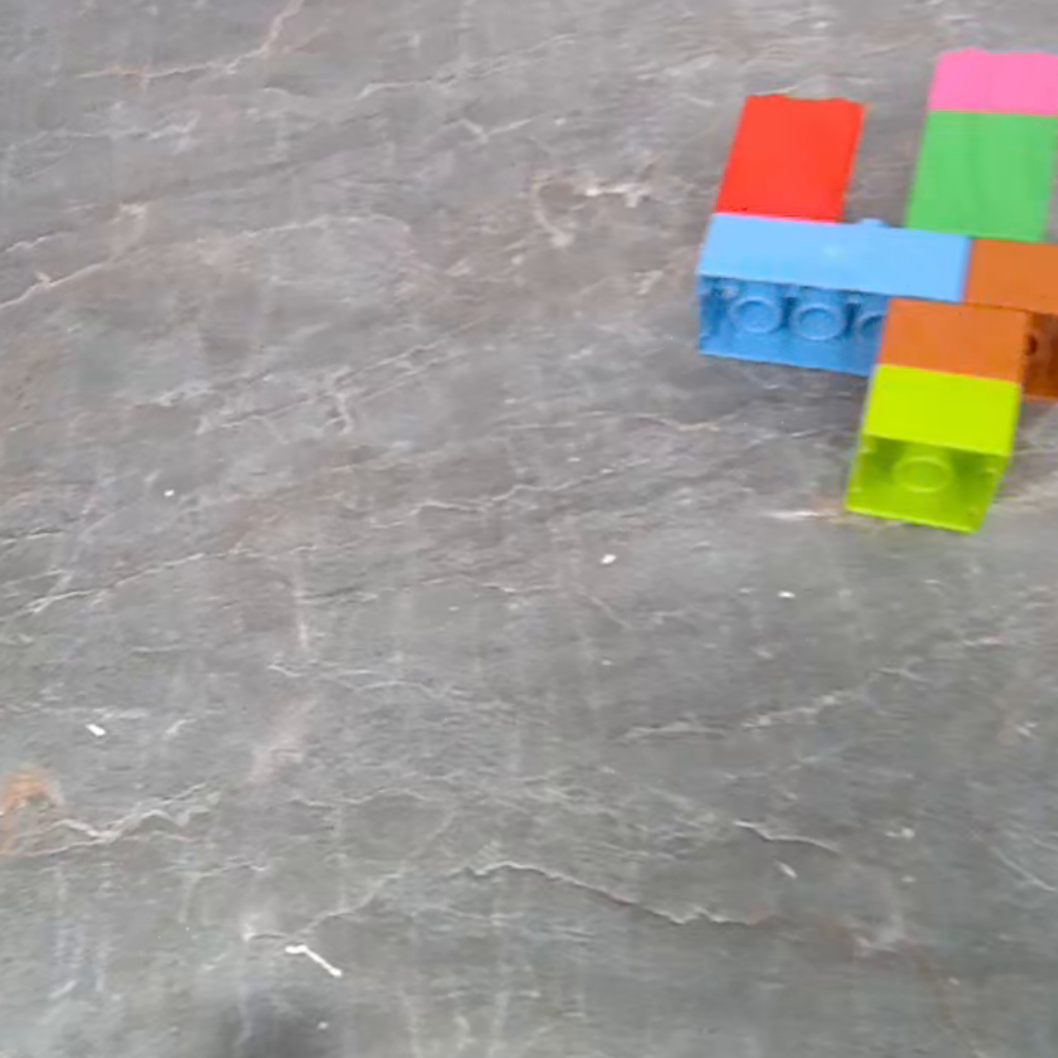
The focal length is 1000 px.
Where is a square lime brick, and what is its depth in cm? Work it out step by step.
Position in the image: (942, 420)
Edges: (921, 521), (947, 374)
Apparent size = √((947 − 921)² + (521 − 374)²) = 149 px
Actual size ≈ 3.4 cm
Distance from the camera = focal length × actual size / apparent size = 1000 × 3.4 / 149 = 22.8 cm
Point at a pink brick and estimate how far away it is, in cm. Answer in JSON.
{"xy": [981, 78], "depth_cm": 26.4}
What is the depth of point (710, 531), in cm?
26.8
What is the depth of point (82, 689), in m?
0.290
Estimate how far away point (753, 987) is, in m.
0.226
